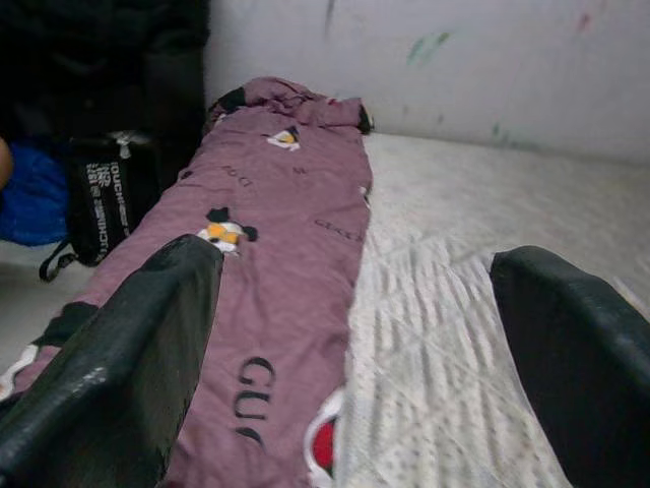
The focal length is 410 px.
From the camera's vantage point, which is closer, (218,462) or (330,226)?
(218,462)

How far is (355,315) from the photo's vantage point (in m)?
0.65

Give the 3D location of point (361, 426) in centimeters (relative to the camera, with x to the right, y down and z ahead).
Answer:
(4.3, 22.1, 49.0)

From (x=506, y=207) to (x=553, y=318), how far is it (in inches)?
39.76

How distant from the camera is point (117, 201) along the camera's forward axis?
1204mm

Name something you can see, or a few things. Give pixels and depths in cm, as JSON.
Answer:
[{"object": "black bag", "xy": [107, 198], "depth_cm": 119.0}]

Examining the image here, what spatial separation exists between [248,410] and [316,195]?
1.774 feet

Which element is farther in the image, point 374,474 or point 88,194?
point 88,194

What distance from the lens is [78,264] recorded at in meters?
1.27

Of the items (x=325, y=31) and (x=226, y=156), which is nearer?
(x=226, y=156)

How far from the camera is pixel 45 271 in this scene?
1.21m

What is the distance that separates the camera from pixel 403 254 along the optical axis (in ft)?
2.61

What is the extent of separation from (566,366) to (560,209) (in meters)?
1.09

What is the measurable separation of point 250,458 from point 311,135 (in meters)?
0.92

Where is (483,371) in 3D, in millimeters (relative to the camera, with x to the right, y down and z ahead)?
(221, 182, 573)

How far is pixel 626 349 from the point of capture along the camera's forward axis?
6.1 centimetres

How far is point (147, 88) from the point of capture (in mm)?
1039

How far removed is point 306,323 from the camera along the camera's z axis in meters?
0.58
